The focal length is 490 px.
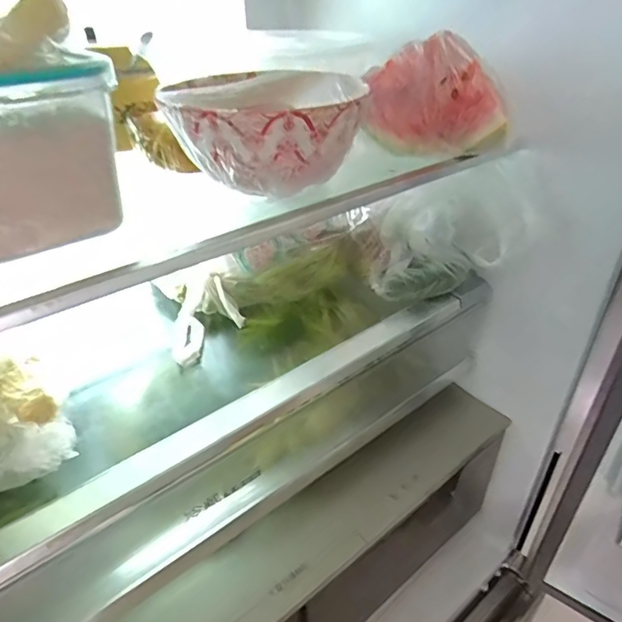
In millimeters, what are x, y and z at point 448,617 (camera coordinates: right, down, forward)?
(236, 526, 836)

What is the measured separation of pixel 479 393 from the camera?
71.1 cm

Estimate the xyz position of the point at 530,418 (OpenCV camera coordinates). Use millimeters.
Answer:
(304, 149, 676)

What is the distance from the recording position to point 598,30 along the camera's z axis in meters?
0.476

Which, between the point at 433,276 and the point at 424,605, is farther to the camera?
the point at 424,605

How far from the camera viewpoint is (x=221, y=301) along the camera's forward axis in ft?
1.762

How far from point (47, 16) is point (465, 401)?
2.129 ft

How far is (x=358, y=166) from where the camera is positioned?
0.513 metres

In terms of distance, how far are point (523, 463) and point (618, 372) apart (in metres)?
0.215

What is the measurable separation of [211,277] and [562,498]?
0.589m

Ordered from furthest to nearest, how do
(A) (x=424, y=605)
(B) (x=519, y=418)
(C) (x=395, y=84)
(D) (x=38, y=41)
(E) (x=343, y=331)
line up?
(A) (x=424, y=605), (E) (x=343, y=331), (B) (x=519, y=418), (C) (x=395, y=84), (D) (x=38, y=41)

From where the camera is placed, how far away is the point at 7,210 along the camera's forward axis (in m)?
0.282

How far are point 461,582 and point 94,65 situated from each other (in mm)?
910

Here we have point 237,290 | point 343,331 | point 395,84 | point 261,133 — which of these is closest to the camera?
point 261,133

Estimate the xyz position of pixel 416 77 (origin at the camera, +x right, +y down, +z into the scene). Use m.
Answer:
(0.093, -0.205, 0.428)

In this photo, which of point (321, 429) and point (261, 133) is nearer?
point (261, 133)

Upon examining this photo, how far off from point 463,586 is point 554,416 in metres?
0.374

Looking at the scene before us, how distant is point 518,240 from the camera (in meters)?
0.541

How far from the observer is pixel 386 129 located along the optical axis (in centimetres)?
45.1

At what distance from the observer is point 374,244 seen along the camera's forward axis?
1.922 feet

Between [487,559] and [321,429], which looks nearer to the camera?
[321,429]

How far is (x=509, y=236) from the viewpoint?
1.796 ft

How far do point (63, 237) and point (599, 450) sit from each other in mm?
664
